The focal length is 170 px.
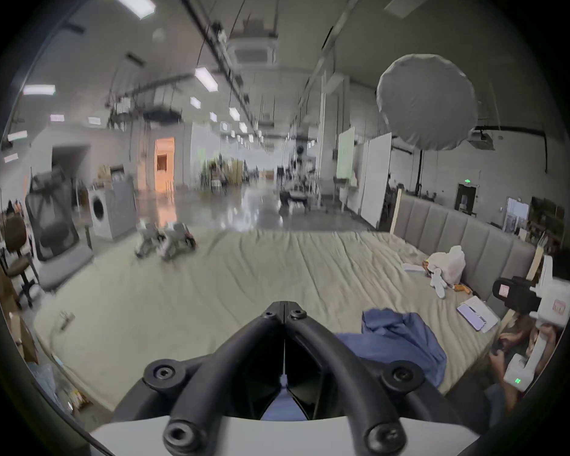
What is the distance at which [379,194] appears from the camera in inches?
109.10

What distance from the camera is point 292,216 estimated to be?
3.583 metres

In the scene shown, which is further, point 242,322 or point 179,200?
point 179,200

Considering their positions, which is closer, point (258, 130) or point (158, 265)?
point (158, 265)

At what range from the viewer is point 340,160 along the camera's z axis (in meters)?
4.258

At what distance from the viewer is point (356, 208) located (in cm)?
384.9

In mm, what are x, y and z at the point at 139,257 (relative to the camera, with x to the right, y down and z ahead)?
(-745, 150, 667)

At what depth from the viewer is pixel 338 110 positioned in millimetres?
5190

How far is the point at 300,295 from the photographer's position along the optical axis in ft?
1.889

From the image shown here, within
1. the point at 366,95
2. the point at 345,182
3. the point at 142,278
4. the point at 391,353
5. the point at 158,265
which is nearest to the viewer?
the point at 391,353

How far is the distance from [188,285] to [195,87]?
7853 mm

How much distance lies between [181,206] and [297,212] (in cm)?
296.6

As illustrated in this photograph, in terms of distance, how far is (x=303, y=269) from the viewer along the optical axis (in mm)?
746

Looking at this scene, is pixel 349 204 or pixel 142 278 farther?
pixel 349 204

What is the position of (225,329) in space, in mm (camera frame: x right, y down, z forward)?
(-162, 280, 401)

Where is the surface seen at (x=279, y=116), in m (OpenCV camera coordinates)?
(-0.225, -5.145, 6.857)

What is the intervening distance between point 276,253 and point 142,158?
7.825 meters

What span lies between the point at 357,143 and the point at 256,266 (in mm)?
4376

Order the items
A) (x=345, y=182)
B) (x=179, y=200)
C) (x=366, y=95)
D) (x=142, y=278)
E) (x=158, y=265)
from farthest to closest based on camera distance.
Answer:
(x=366, y=95), (x=179, y=200), (x=345, y=182), (x=158, y=265), (x=142, y=278)

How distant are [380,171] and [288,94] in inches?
242.78

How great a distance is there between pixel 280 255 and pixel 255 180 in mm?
6830

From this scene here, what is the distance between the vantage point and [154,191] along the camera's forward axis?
5683mm

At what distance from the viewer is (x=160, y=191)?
5763mm
